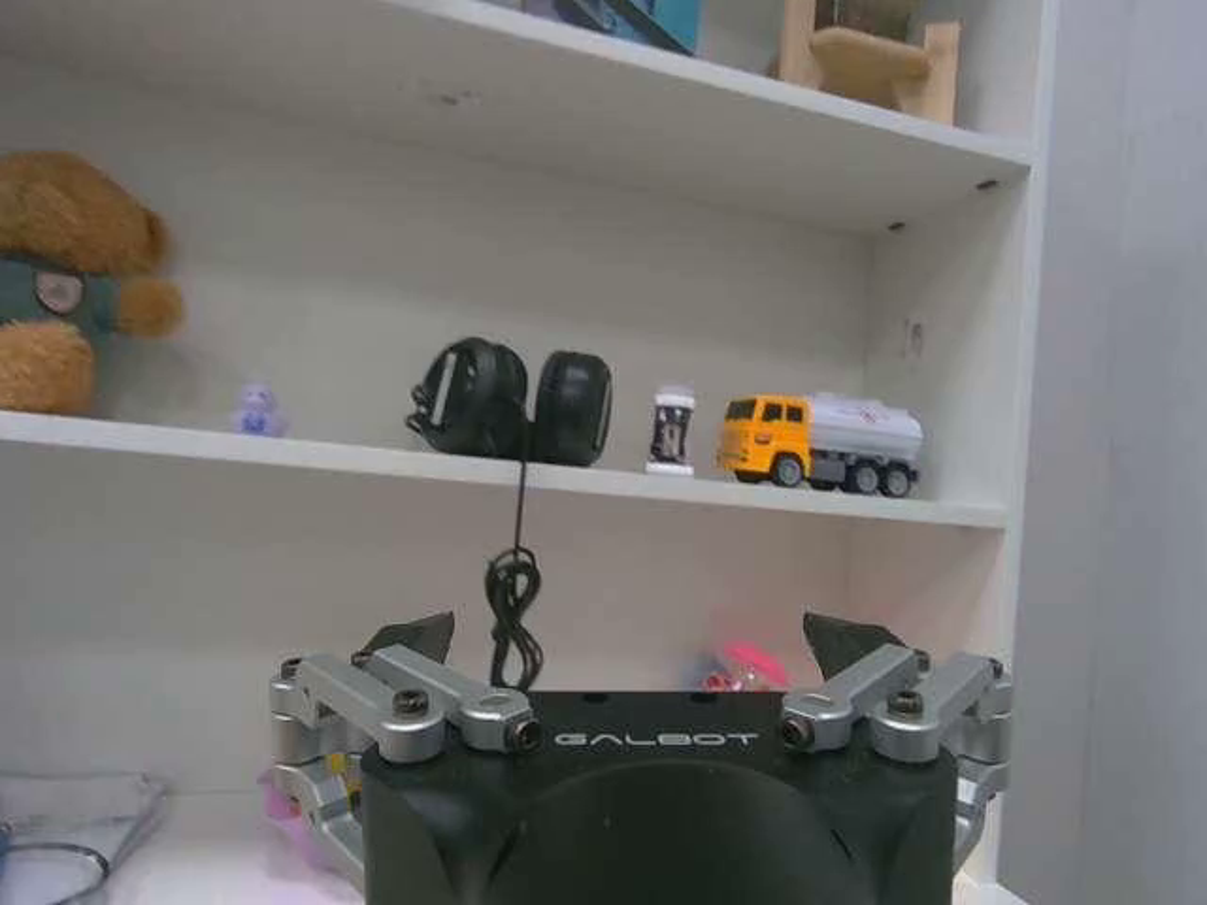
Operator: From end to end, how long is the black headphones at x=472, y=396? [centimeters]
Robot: 16.8 cm
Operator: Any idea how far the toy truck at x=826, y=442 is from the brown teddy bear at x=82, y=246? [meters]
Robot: 0.676 m
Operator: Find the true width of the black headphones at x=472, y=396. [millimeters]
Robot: 84 mm
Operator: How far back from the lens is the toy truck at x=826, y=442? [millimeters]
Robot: 707 mm
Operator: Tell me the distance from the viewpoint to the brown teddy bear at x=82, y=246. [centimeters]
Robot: 61.0 cm
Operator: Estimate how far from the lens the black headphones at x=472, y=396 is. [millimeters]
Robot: 569 mm
